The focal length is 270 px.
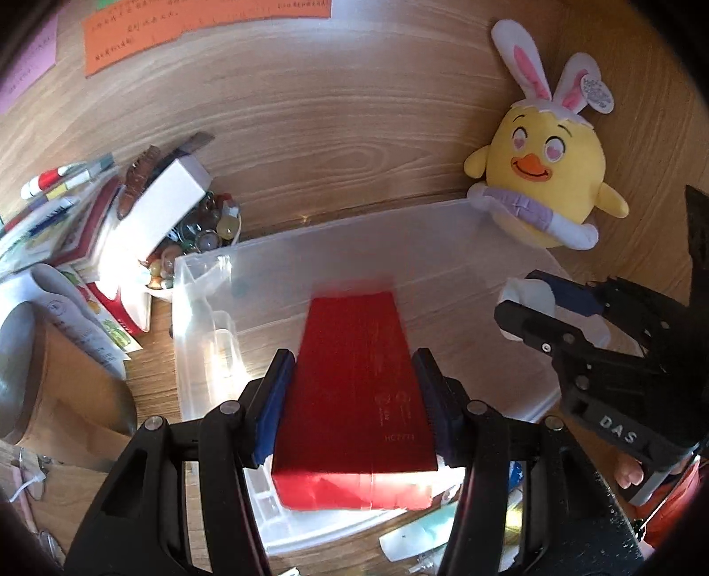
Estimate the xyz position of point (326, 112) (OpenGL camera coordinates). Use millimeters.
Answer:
(-25, 160, -213)

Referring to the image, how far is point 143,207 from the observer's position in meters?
0.136

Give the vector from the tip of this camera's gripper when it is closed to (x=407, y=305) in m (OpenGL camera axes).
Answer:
(0.045, 0.019, -0.094)

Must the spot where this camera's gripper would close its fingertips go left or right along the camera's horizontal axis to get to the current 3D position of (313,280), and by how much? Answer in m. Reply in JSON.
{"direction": "left", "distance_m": 0.030}

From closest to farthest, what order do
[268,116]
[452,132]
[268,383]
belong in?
[268,383] → [268,116] → [452,132]

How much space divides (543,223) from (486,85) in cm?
18.3

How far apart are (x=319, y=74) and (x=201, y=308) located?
8.32 inches

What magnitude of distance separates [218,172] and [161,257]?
0.098 meters

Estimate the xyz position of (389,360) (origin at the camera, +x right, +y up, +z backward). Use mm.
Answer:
(16, -32, -113)

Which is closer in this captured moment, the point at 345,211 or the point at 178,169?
the point at 178,169

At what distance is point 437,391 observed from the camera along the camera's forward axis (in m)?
0.084

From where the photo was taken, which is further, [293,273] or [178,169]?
[293,273]

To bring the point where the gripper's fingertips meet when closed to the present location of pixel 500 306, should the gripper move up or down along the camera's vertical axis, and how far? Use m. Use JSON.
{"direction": "up", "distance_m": 0.023}

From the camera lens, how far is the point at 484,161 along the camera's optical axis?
11.57 inches

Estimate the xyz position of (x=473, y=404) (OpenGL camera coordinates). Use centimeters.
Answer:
(3.8, -3.8, -7.5)

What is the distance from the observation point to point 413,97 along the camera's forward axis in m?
0.226

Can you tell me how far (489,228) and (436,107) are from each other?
5.85 inches

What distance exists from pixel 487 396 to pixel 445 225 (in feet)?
0.471

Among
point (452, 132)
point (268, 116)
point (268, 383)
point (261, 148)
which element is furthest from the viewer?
point (452, 132)

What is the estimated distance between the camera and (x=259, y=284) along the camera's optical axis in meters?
0.187

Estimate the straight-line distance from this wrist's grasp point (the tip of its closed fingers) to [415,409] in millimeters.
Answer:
49

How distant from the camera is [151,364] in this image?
173 mm

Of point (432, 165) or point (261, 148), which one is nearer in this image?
point (261, 148)

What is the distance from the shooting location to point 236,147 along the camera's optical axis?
204 millimetres

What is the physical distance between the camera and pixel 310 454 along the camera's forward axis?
7.4 centimetres

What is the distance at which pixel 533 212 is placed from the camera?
0.214 m

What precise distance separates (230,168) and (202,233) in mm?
76
